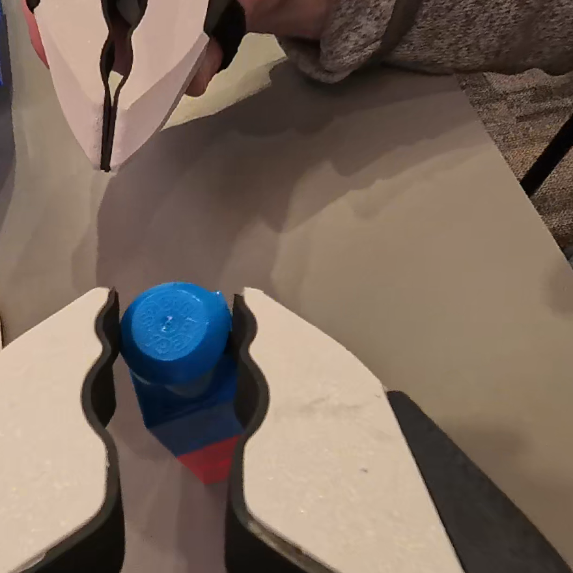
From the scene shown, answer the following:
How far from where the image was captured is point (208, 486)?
22.4 cm

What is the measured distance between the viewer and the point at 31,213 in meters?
0.287

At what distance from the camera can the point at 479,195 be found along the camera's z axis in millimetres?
328

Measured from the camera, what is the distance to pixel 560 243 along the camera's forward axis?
4.421 feet

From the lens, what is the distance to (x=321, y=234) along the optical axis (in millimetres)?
301

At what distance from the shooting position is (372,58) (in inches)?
13.57

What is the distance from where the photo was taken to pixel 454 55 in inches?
14.13
